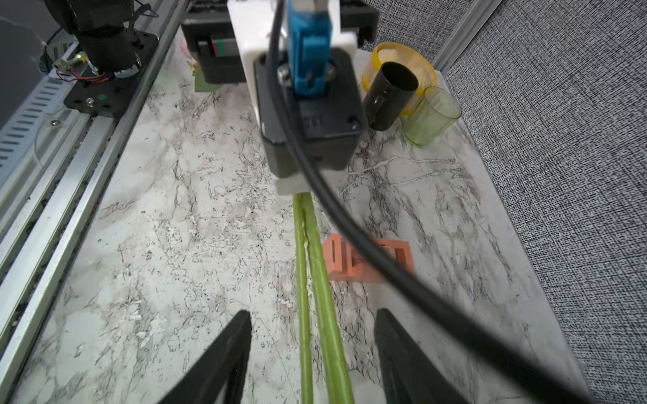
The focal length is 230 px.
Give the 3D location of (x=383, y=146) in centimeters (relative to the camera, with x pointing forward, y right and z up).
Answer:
(49.0, 14.8, 10.1)

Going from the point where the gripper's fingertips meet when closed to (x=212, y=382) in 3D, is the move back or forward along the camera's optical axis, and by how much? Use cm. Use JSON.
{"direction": "back", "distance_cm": 3.3}

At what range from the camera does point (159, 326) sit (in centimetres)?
24.7

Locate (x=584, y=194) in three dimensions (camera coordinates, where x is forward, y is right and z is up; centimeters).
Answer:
(40.2, 47.9, 0.4)

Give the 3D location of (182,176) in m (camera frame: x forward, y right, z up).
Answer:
(0.333, -0.196, 0.027)

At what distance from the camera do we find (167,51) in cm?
45.0

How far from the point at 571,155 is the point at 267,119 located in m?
0.609

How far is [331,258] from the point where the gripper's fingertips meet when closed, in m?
0.186

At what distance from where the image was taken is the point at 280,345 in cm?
27.0

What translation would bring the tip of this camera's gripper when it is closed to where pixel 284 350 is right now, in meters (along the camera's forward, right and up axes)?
(0.173, -0.038, -0.121)

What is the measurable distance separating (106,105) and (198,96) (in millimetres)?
132

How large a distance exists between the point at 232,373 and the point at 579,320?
581mm

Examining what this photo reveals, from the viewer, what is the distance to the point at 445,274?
38.2 centimetres

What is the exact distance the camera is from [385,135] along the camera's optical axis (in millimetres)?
509

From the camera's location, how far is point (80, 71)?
353 mm

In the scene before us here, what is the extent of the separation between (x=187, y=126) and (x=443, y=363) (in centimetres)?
51.4

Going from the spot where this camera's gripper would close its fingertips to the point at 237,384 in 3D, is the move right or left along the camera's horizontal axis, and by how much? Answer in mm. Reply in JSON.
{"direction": "left", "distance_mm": 29}

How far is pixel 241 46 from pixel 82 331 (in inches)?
12.16

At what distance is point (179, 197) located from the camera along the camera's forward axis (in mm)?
318

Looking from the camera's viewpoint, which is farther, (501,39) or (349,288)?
(501,39)

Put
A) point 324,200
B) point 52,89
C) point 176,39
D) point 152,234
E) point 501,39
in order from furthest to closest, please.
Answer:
point 501,39 > point 176,39 > point 52,89 > point 152,234 > point 324,200

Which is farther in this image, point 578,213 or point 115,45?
point 578,213

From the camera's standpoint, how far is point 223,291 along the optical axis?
10.99 inches

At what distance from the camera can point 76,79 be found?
34.3cm

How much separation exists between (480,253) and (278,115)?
489mm

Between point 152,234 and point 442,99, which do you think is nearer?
point 152,234

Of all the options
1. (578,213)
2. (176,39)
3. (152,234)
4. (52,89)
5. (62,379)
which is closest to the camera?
(62,379)
